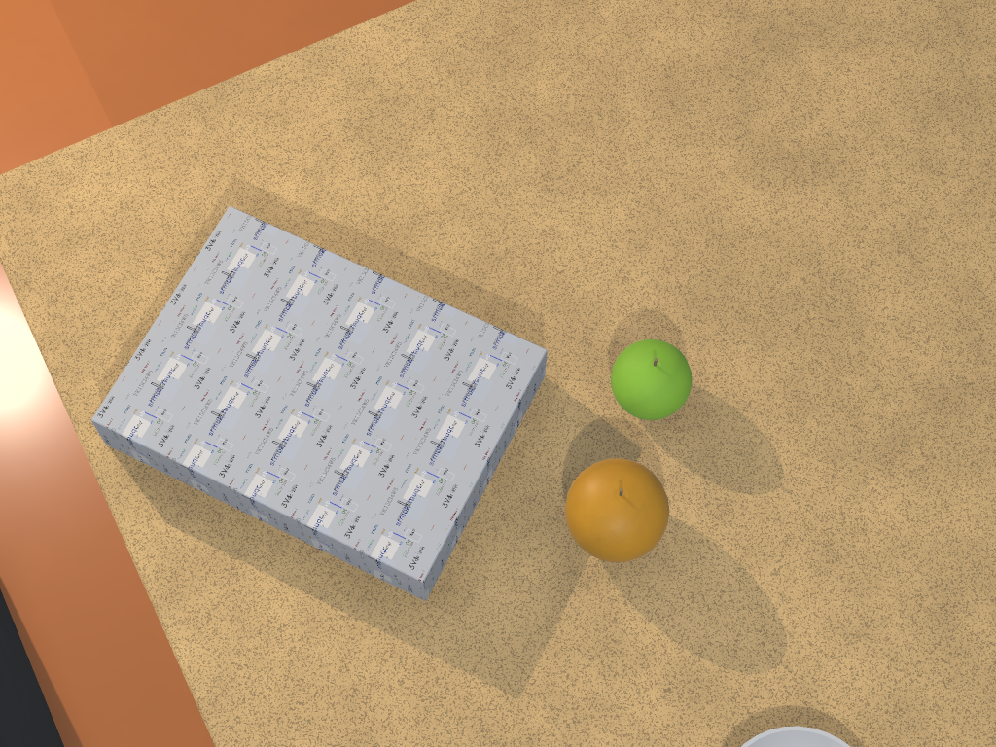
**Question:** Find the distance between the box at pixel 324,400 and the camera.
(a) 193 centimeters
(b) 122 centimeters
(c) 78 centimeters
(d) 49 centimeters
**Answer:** b

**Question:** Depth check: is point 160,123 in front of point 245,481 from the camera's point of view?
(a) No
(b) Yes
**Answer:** a

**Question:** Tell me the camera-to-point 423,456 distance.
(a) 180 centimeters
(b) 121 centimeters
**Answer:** b

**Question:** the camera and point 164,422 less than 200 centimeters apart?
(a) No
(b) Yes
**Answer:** b

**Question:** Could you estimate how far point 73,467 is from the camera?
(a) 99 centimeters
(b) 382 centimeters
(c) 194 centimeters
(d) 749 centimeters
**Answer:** c

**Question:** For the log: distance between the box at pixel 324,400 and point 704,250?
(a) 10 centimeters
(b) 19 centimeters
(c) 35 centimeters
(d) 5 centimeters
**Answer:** c

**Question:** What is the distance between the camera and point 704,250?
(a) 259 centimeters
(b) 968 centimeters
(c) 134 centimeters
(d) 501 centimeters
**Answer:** c

